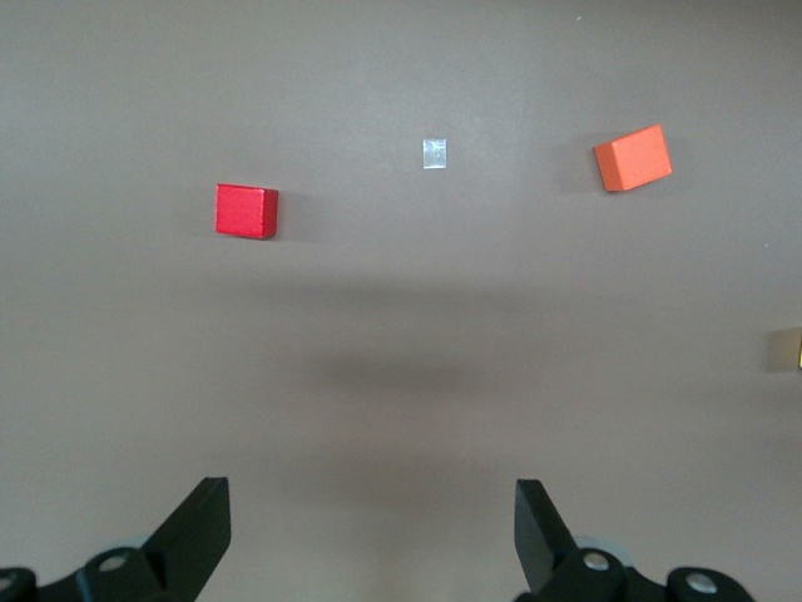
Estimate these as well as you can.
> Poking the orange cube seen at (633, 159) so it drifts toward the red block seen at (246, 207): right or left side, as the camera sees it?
Right
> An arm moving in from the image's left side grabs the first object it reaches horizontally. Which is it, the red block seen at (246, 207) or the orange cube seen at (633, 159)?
The red block
